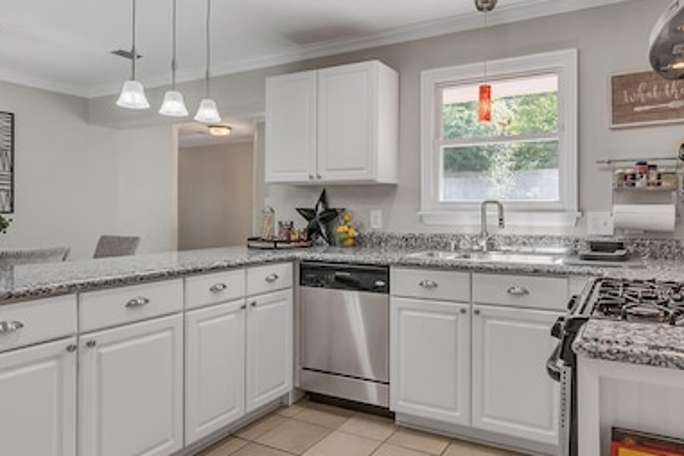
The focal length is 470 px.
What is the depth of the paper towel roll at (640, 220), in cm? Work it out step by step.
Edges: (612, 217), (676, 217)
True size ≈ 33.3 cm
Size in pixels = 676 − 612 = 64 px
Depth = focal length × true size / size in pixels = 470 × 33.3 / 64 = 244.5 cm
